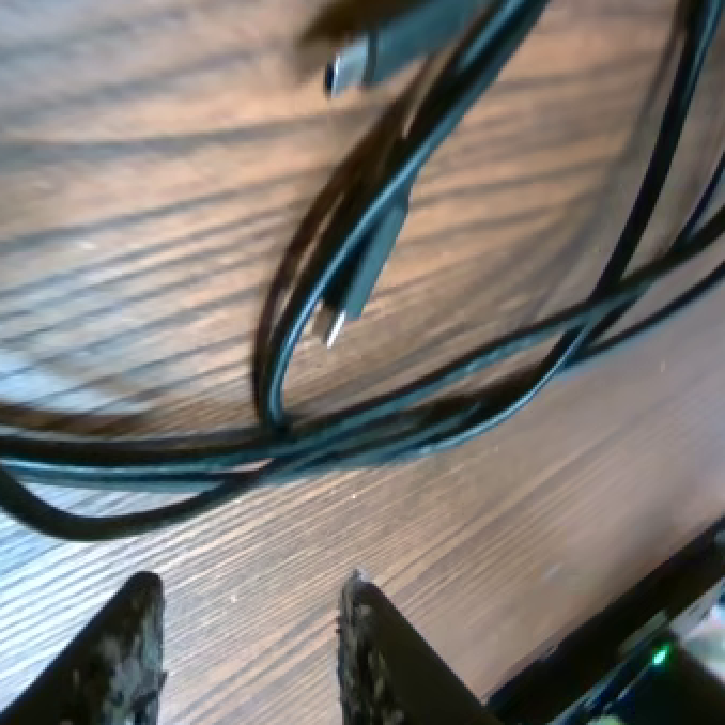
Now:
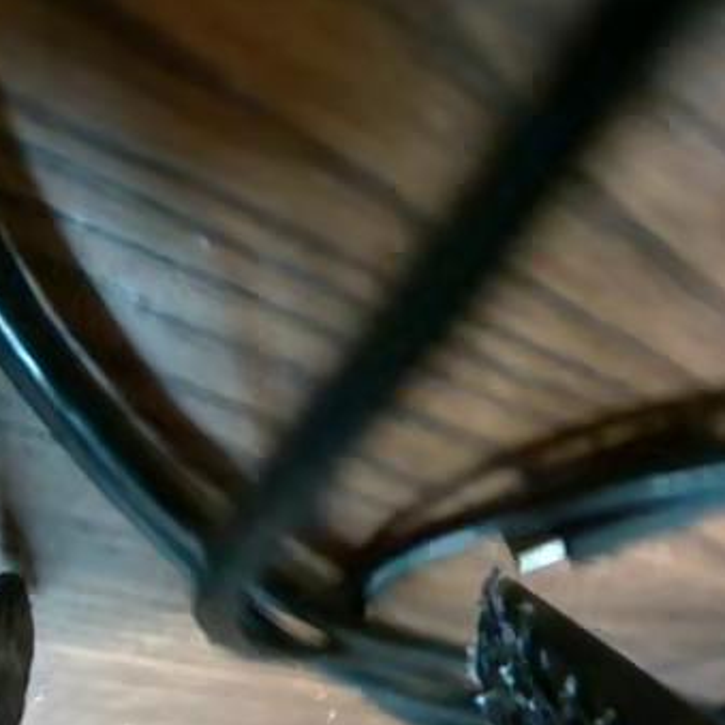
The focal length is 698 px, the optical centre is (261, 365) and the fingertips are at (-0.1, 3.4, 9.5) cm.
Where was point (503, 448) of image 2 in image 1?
[268, 283]
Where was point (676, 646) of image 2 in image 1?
[521, 291]
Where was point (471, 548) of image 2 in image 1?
[292, 356]
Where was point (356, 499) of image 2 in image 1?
[217, 375]
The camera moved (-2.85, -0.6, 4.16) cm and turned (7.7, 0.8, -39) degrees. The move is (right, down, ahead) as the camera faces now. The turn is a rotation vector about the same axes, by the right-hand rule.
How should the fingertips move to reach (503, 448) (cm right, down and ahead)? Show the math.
Same point in image 1: (268, 283)
Lens distortion: small
Without the rotation = (268, 283) rotated by (-7.7, -0.8, 39) degrees = (278, 389)
Shift in x = 278 - 503 = -225 px
Pixels from centre = 278 - 261 = 17 px
Depth = (focal length * move right - pixels from centre * move ahead) / shift = (698 * (-2.85) - 17 * 4.16) / (-225) = (-1989.3 - 70.72) / (-225) = -2060.02 / (-225) = 9.2 cm
Right of the camera = (x - centre x) * depth / focal length = (503 - 261) * 9.2 / 698 = 3.2 cm
Down from the camera = (y - centre y) * depth / focal length = (448 - 365) * 9.2 / 698 = 1.1 cm
Offset = (right, down, depth) - fingertips = (3.2, 1.1, 9.2) - (-0.1, 3.4, 9.5) = (3.3, -2.3, -0.3) cm
Between the fingers? no
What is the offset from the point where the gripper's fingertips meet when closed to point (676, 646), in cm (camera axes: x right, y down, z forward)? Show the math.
Same point in image 1: (521, 291)
Lens distortion: small
Without the rotation = (521, 291) rotated by (-7.7, -0.8, 39) degrees = (471, 556)
Shift in x = 471 - 676 = -205 px
Pixels from centre = 471 - 261 = 210 px
Depth = (focal length * move right - pixels from centre * move ahead) / shift = (698 * (-2.85) - 210 * 4.16) / (-205) = (-1989.3 - 873.6) / (-205) = -2862.9 / (-205) = 14.0 cm
Right of the camera ~ 8.5 cm
Down from the camera ~ 5.7 cm
Offset = (right, down, depth) - fingertips = (8.5, 5.7, 14.0) - (-0.1, 3.4, 9.5) = (8.6, 2.3, 4.5) cm
Between the fingers? no
